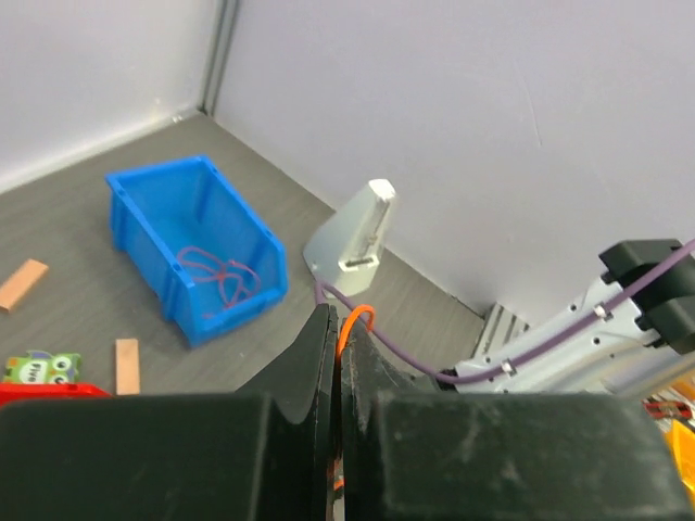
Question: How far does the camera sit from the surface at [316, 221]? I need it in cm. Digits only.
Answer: 88.5

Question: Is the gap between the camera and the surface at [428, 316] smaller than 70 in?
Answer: Yes

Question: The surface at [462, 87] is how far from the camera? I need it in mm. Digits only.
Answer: 752

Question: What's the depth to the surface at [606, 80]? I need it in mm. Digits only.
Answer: 658

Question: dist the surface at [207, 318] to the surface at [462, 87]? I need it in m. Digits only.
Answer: 0.531

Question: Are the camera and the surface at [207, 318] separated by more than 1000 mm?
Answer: No

